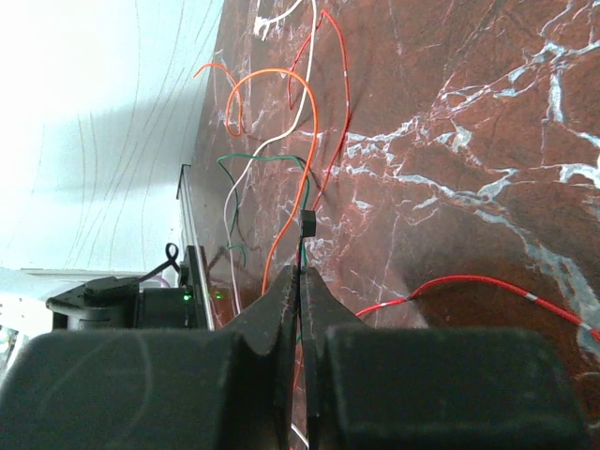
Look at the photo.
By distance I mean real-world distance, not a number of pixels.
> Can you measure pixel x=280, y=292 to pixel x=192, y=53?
Around 56.7 cm.
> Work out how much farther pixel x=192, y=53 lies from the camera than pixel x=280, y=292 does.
Around 46.0 cm.
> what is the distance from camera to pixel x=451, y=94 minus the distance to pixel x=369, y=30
Around -4.8 cm.
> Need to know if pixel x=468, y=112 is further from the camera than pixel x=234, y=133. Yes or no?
No.
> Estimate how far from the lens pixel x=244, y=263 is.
Around 32.6 cm.
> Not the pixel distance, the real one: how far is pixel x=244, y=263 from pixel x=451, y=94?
Around 23.5 cm.
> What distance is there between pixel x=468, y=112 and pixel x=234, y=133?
Around 29.9 cm.
